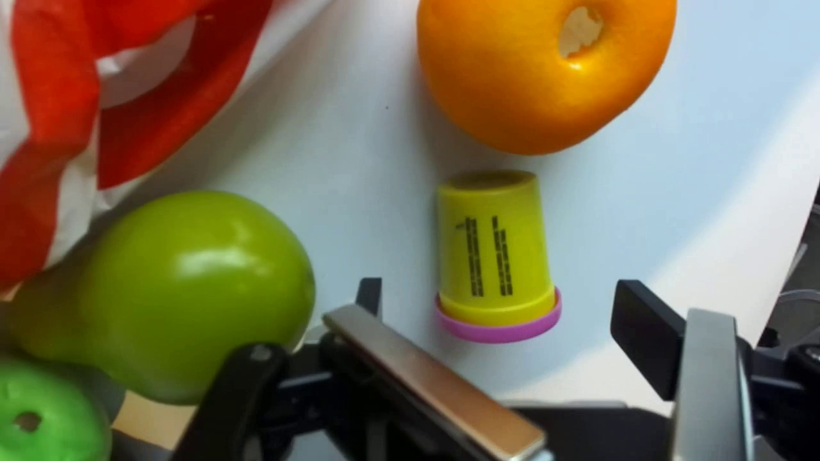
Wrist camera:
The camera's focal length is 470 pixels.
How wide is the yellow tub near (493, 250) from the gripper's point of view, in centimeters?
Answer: 4.2 cm
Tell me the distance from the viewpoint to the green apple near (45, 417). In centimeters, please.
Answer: 14.9 cm
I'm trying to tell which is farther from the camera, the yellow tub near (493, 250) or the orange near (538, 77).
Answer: the yellow tub
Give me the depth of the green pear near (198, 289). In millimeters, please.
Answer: 132 mm
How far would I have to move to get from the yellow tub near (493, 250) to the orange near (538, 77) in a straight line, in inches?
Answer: 2.6 in
